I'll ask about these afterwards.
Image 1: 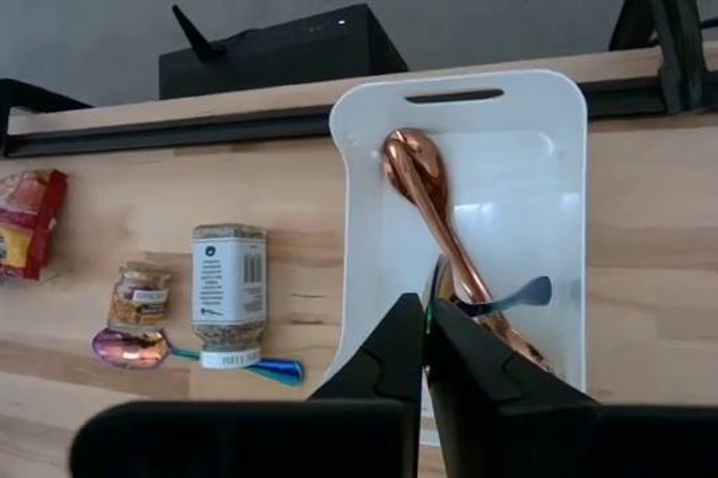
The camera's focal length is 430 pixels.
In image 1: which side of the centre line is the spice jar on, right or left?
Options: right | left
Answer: left
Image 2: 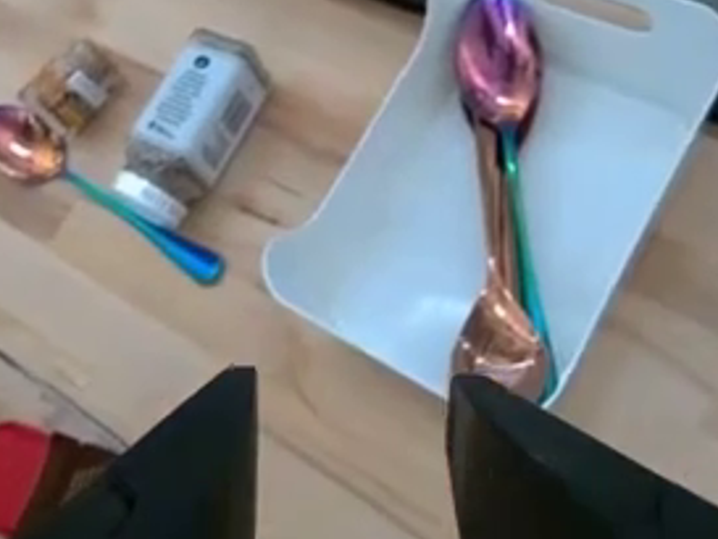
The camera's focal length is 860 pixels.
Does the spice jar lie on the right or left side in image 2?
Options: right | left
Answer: left
